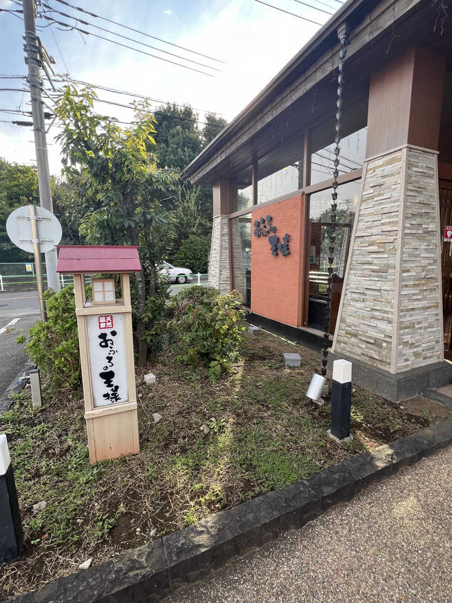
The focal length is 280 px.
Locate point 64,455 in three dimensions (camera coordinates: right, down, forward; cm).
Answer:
(-134, 128, 230)

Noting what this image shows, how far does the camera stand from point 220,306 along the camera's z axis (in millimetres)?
3566

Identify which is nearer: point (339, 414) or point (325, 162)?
point (339, 414)

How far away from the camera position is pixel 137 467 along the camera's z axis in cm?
213

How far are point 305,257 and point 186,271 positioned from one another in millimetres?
12366

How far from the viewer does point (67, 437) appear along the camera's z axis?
2535 millimetres

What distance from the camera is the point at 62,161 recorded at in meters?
3.19

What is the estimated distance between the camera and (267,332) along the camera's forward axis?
591 cm

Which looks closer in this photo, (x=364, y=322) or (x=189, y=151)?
(x=364, y=322)

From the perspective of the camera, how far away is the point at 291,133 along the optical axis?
5113 mm

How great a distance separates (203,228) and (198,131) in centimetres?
1016

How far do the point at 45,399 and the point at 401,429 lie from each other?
12.4 feet

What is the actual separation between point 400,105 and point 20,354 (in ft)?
22.1

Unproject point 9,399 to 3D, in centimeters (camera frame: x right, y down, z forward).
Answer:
(-255, 115, 326)

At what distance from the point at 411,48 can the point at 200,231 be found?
17800mm

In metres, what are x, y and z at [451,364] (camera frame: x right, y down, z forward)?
(2.79, 0.78, 3.41)

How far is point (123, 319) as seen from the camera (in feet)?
7.04

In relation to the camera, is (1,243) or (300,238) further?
(1,243)

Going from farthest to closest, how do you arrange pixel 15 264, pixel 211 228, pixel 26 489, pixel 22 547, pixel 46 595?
1. pixel 211 228
2. pixel 15 264
3. pixel 26 489
4. pixel 22 547
5. pixel 46 595

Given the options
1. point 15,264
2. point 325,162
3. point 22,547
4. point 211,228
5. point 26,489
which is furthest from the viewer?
point 211,228

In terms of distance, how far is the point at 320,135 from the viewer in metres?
4.74

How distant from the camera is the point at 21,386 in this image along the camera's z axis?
3578 mm

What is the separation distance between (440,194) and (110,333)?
4181 millimetres
